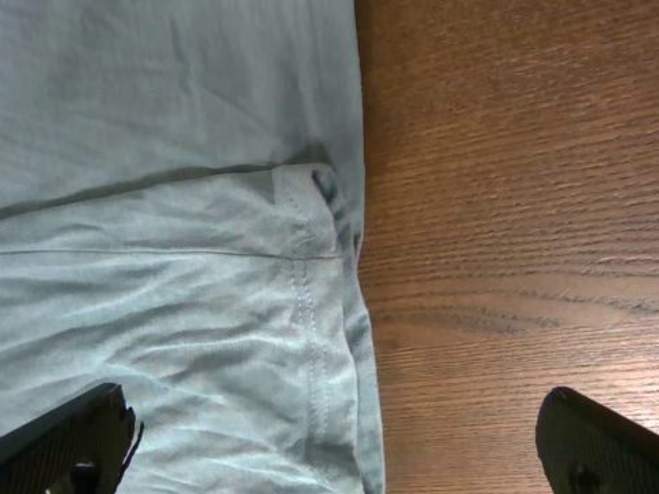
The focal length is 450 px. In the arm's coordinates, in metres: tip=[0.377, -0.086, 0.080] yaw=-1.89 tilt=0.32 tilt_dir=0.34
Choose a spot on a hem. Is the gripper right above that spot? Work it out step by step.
Hem: at (309, 302)
Going straight down, the gripper lands at: (378, 293)
Gap right in the image: about -0.028 m
Gap up in the image: about -0.003 m
Image right, in the arm's axes = (cos(yaw), sin(yaw)) = (cos(-1.89), sin(-1.89)) = (-0.314, -0.949)
Image up, in the arm's axes = (-sin(yaw), cos(yaw)) = (0.949, -0.314)
Move = gap right * image right + gap up * image up = -0.028 * (-0.314, -0.949) + (-0.003) * (0.949, -0.314) = (0.006, 0.028) m
Target = tip + move = (0.377, -0.086) + (0.006, 0.028) = (0.383, -0.058) m
Distance to move = sqrt(0.006^2 + 0.028^2) = 0.029 m
Lined up (within 0.02 m)? 0.029 >= 0.02, so no
